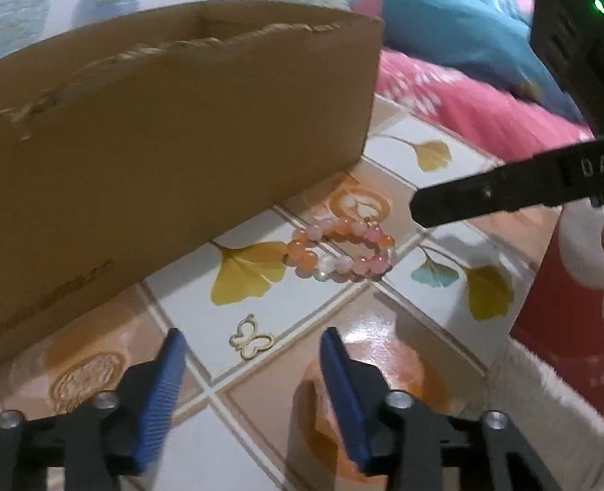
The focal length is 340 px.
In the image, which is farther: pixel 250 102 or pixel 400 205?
pixel 400 205

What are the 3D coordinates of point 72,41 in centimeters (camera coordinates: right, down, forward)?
(-19.5, -18.7, 21.0)

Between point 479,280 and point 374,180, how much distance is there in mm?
105

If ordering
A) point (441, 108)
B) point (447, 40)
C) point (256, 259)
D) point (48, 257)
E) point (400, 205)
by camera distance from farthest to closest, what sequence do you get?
point (447, 40) > point (441, 108) > point (400, 205) > point (256, 259) > point (48, 257)

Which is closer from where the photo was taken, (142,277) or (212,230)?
(142,277)

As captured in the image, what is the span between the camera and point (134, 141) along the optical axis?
11.3cm

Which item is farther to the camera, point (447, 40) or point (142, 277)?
point (447, 40)

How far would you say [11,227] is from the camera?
9.0cm

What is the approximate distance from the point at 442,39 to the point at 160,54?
0.493 meters

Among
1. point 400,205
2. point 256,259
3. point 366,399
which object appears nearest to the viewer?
point 366,399

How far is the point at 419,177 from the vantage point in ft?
0.822

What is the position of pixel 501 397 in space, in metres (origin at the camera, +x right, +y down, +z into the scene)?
(0.096, 0.069, 0.128)

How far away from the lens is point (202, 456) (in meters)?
0.104

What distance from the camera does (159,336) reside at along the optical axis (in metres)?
0.139

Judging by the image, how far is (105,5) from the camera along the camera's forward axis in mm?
1118

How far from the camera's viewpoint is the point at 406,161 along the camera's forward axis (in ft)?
0.863

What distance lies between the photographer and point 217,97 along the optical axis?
0.131 meters

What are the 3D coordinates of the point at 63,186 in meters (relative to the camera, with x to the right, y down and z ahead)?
(-0.085, -0.022, 0.100)

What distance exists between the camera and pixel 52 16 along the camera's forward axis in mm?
1053

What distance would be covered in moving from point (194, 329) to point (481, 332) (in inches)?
5.59

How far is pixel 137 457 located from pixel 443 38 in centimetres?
58.0

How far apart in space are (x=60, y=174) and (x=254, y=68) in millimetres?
93

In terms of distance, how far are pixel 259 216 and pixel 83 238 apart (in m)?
0.106
